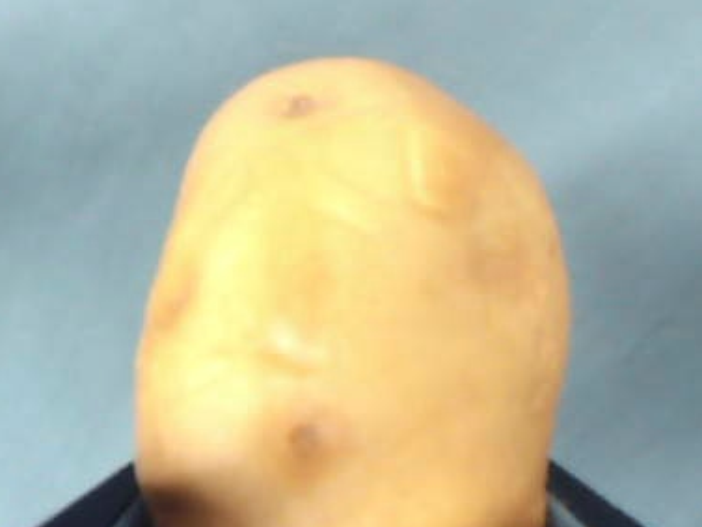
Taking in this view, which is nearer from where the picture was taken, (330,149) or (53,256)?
(330,149)

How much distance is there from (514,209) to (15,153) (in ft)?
0.682

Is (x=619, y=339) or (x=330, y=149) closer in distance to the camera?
(x=330, y=149)

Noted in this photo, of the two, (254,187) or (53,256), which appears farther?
(53,256)

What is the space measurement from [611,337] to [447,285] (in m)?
0.212

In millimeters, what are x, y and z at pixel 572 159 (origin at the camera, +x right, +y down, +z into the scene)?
(84, -39, 319)

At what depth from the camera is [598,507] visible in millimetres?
132

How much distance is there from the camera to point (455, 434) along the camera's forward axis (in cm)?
11.8

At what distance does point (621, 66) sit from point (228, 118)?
0.716 feet

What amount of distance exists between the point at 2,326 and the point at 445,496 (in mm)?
246

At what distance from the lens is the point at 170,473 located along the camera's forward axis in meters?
0.124

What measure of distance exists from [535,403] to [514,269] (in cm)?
2.1

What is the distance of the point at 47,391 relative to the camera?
314mm

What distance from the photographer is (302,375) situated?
114 mm

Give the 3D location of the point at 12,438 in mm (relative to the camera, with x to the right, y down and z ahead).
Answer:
(-127, 66, 312)

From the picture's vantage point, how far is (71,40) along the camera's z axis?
0.329 m

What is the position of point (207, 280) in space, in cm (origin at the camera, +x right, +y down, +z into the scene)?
(-2.1, 0.2, 12.2)

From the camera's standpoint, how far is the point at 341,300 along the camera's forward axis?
0.379 feet

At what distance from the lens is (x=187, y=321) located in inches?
4.83

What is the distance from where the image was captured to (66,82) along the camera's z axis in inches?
12.88

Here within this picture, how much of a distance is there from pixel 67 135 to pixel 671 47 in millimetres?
231
